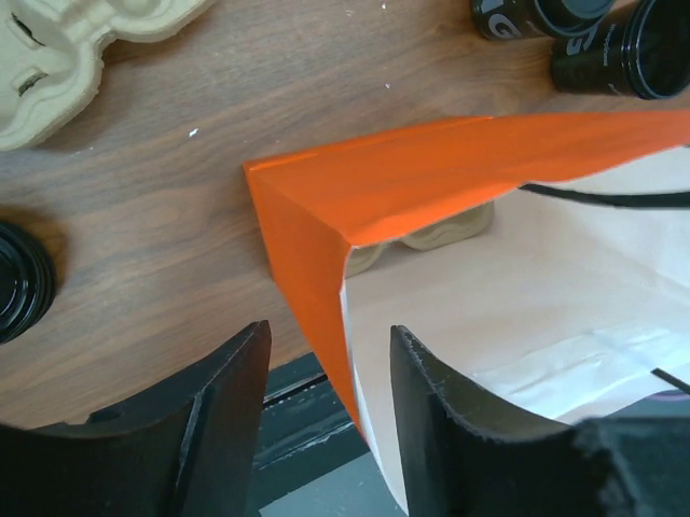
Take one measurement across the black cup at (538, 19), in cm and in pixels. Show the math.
Actual size ≈ 10.6 cm
Opposite edges: (473, 19), (601, 19)
Apparent size = 601 − 473 = 128 px
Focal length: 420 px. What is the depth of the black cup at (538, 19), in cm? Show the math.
Distance = focal length × actual size / apparent size = 420 × 10.6 / 128 = 34.8 cm
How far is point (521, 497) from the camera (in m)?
0.046
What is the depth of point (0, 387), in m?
0.331
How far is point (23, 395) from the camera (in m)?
0.338
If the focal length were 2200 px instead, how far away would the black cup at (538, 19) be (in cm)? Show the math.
Distance = focal length × actual size / apparent size = 2200 × 10.6 / 128 = 182.2 cm
